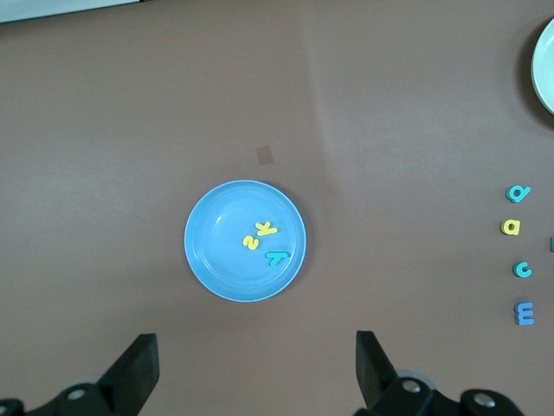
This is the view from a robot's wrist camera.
Prompt: Is the blue plate near (245, 266) on the gripper's line, within 0.04 metres?
Response: no

Prompt: Would the gripper still be short of the blue plate near (245, 266) after advancing 0.52 metres in the direction it points?
Response: no

